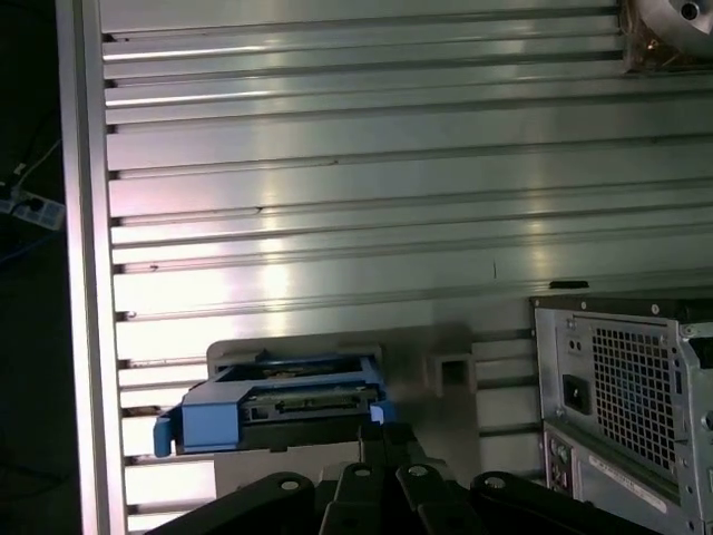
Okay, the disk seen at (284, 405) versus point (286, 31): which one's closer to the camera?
disk seen at (284, 405)

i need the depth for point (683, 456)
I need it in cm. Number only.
21.0

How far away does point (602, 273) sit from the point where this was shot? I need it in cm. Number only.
38.1

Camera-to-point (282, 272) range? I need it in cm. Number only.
37.5

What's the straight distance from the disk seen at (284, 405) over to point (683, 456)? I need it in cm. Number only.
19.4

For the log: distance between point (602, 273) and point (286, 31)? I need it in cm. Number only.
34.6

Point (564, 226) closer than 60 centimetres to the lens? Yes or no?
Yes

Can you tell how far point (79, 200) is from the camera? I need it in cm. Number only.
36.9

